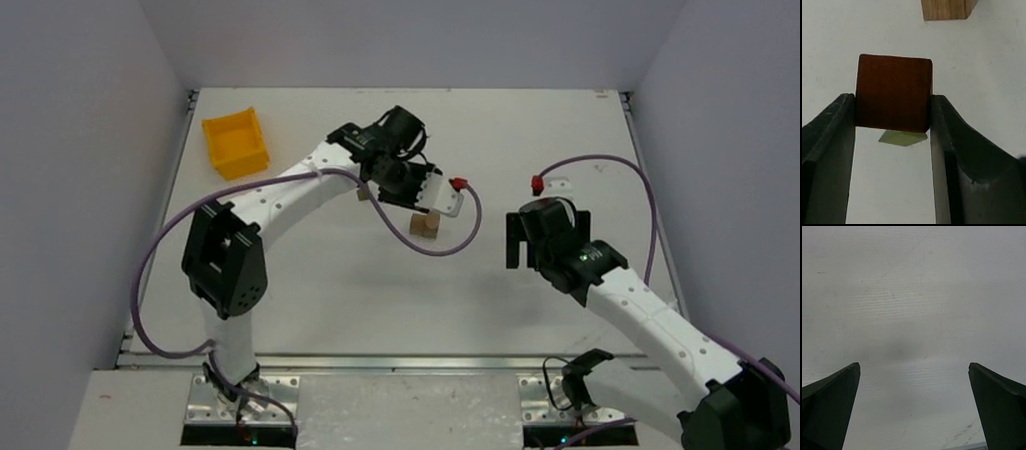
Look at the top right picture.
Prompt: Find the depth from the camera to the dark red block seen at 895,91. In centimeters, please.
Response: Estimated at 13.8 cm.

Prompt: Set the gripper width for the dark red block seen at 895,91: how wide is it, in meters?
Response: I'd put it at 0.029 m.

